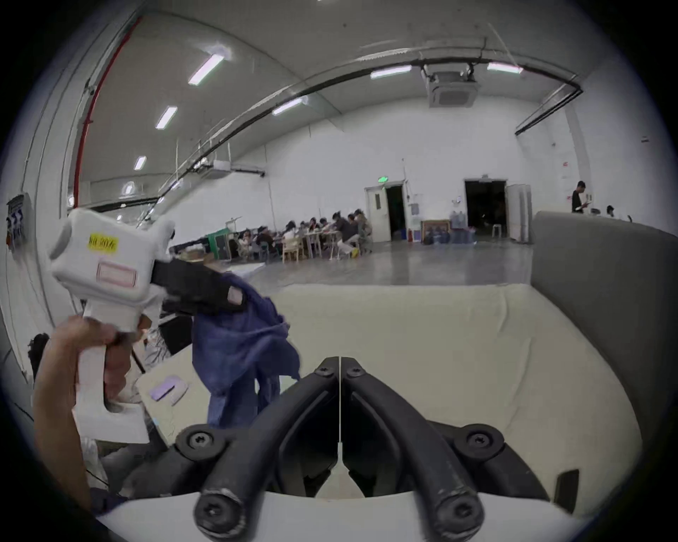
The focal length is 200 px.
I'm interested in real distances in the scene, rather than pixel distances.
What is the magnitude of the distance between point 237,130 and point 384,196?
5.21 metres

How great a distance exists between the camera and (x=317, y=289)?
160.7 centimetres

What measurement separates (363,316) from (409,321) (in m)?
0.25

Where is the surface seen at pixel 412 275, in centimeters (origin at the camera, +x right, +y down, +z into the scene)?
(125.7, 7.8, 327.7)

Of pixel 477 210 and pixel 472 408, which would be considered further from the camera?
pixel 477 210

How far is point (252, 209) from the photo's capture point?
29.881ft

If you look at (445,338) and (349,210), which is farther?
(349,210)

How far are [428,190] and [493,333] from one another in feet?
21.67

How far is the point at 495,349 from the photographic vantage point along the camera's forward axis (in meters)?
0.58

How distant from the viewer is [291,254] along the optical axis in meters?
6.17

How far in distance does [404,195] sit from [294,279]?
16.276 feet

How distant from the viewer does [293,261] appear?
19.442 ft

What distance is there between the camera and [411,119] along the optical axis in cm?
545.0

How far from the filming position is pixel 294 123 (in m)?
6.61

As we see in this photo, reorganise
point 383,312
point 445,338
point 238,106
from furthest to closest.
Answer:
1. point 238,106
2. point 383,312
3. point 445,338

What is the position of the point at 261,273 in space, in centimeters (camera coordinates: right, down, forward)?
(-198.0, 6.2, 486.9)

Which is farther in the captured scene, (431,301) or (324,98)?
(324,98)

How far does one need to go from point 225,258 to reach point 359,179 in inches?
255.65

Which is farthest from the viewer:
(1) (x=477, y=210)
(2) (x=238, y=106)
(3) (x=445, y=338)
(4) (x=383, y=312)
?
(1) (x=477, y=210)

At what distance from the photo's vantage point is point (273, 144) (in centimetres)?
772.5

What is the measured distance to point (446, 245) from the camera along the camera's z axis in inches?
220.19

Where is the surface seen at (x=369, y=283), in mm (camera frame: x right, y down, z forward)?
(487, 199, 3121)

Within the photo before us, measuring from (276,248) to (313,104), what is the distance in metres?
4.74
